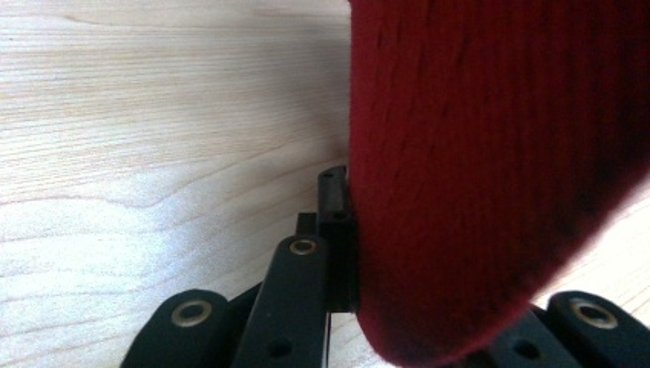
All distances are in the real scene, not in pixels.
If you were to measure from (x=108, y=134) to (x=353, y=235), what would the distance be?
10.7 centimetres

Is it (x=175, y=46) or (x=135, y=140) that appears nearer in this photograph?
(x=135, y=140)

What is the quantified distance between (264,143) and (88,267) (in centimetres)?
7.7

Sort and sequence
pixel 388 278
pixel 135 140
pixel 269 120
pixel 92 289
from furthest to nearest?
pixel 269 120 > pixel 135 140 > pixel 92 289 > pixel 388 278

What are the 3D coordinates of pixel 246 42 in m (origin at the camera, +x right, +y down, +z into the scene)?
(-0.041, -0.074, 0.172)

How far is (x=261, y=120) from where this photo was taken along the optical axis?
0.491ft

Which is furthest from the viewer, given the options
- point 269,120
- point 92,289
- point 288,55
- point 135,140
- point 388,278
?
point 288,55

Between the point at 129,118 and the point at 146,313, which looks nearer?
the point at 146,313

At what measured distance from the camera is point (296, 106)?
0.159 m

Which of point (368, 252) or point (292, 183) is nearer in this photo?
point (368, 252)

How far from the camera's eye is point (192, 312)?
0.060 metres

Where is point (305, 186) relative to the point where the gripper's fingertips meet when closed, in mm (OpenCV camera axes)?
(-18, -7, 25)

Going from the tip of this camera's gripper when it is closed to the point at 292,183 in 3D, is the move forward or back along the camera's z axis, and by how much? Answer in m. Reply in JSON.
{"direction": "forward", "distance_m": 0.024}

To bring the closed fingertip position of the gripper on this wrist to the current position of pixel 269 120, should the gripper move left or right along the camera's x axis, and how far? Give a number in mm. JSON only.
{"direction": "left", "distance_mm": 35}

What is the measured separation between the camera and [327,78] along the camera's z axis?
6.81 inches

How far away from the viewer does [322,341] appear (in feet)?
0.168

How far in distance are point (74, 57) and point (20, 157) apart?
53 mm

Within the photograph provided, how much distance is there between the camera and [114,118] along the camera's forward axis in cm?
13.3

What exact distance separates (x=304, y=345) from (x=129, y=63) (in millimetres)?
152

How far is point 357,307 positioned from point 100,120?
0.122m

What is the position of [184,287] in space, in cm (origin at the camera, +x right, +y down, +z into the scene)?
(-4.6, 3.4, 10.9)

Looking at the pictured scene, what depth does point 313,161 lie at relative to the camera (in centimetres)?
14.6

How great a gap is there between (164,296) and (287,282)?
0.208 feet

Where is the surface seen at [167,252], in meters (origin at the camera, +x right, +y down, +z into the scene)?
(-0.054, 0.023, 0.113)

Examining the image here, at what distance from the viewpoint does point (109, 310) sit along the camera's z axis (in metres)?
0.101

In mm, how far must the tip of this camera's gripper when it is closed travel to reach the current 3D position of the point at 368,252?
32

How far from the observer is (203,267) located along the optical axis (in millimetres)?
113
